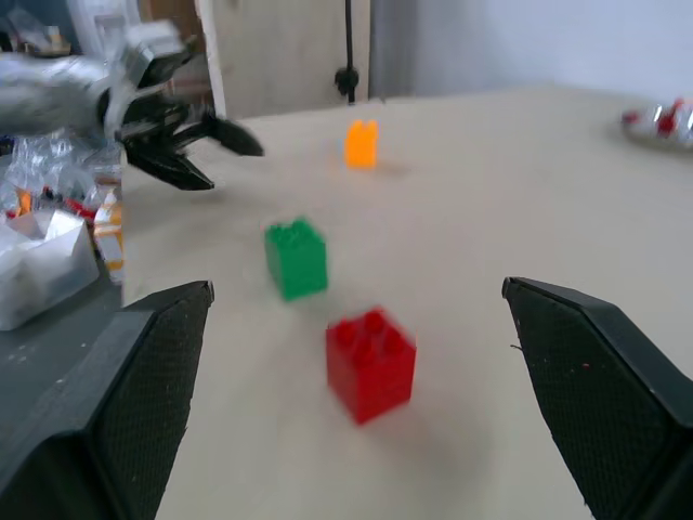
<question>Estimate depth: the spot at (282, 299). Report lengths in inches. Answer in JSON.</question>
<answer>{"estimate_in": 11.1}</answer>
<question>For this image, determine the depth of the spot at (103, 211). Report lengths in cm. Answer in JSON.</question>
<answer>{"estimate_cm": 129.3}</answer>
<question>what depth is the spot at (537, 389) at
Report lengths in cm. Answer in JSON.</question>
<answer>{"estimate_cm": 9.0}</answer>
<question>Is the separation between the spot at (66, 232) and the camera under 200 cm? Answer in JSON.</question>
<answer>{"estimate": true}</answer>
